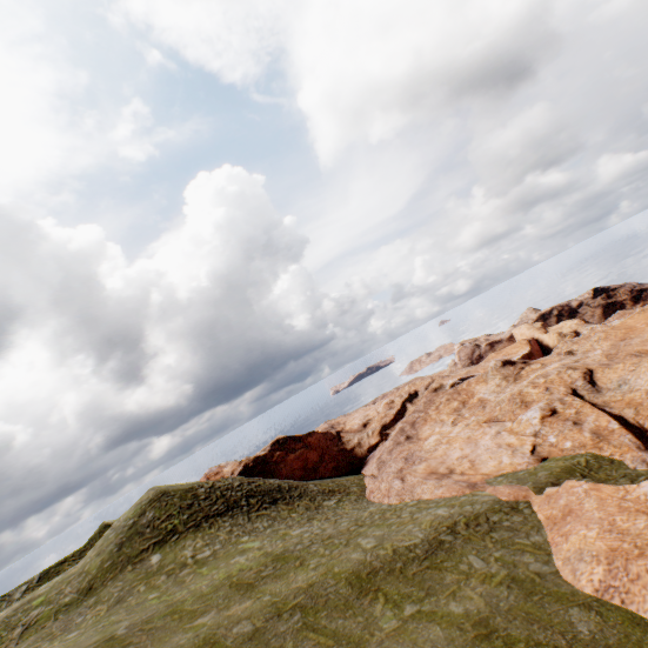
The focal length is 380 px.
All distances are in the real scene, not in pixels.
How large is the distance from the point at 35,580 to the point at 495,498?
188 feet

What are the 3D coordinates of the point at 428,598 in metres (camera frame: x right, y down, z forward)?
(4.22, 11.13, 16.00)

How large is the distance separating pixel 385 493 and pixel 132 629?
20.7m

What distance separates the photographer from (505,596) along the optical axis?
14.7 metres

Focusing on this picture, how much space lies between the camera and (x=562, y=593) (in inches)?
560

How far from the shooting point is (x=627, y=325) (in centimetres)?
4432

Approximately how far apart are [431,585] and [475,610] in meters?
2.83

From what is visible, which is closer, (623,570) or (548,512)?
(623,570)

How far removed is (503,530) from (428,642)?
8966mm

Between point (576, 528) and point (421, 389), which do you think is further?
point (421, 389)

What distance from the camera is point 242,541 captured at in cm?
3045

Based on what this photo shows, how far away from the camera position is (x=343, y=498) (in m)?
37.7

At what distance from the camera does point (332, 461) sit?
56577 mm

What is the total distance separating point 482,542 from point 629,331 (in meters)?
36.2

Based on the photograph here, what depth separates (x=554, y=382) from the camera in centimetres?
3726

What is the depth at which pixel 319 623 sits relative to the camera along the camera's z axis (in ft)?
51.4

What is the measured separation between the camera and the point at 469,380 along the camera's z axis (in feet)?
196

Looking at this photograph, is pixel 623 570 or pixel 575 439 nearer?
pixel 623 570

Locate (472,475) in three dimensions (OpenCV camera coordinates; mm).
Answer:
(11828, 12177, 31146)

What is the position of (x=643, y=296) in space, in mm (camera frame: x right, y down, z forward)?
(67787, -5657, 81376)

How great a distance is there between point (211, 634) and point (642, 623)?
15.6m

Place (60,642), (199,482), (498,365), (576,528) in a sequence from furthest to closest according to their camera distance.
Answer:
1. (498,365)
2. (199,482)
3. (60,642)
4. (576,528)

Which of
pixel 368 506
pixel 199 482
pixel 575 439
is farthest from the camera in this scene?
pixel 199 482
